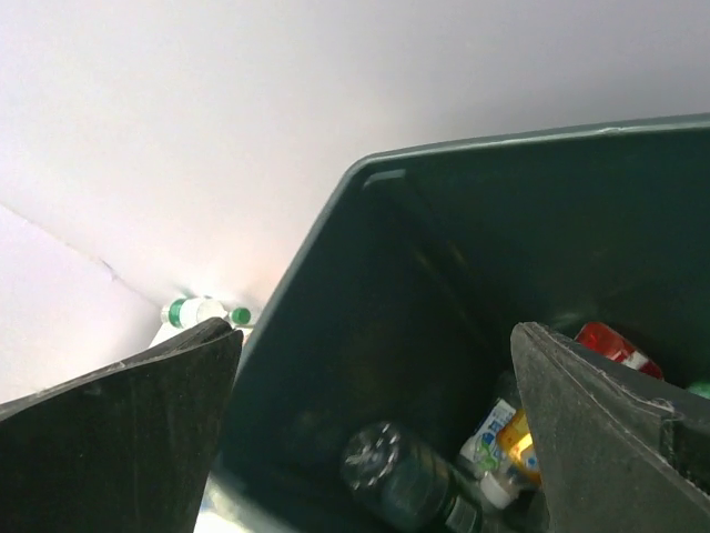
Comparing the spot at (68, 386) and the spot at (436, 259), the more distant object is the spot at (436, 259).
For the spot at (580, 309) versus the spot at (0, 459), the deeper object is the spot at (580, 309).
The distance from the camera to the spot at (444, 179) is 35.4 centimetres.
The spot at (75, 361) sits 95.5 centimetres from the camera.
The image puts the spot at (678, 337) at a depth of 37.8 centimetres.
